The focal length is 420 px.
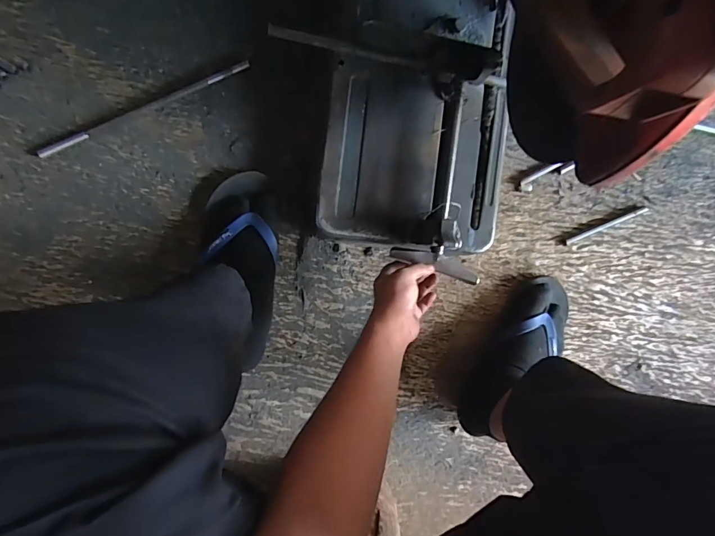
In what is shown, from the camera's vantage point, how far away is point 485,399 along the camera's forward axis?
65.6cm

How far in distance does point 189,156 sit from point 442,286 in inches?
16.52

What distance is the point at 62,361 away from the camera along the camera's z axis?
0.189m

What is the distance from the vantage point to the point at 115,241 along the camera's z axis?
1.896 ft

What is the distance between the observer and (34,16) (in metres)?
0.543

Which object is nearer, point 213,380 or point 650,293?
point 213,380

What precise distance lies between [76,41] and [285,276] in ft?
1.368

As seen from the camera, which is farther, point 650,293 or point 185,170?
point 650,293

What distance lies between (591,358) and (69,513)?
2.428 ft

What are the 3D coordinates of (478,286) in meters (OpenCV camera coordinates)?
(0.192, 0.030, 0.658)

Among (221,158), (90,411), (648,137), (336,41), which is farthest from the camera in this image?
(221,158)

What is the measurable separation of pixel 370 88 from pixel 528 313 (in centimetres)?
40.0

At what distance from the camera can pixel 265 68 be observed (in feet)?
1.879

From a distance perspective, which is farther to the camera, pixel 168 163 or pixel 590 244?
pixel 590 244

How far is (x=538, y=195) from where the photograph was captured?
664 mm

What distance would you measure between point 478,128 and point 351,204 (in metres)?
0.202

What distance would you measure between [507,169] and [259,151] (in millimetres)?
382

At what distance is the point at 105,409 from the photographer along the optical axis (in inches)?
7.67

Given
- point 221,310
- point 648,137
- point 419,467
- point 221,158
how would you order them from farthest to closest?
point 419,467, point 221,158, point 221,310, point 648,137

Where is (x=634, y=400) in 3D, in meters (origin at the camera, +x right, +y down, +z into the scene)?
(0.256, 0.123, 0.383)

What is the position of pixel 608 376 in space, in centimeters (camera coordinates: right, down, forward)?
(42.6, 18.4, 70.5)

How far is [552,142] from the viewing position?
0.385 meters

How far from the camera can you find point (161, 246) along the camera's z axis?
1.929ft
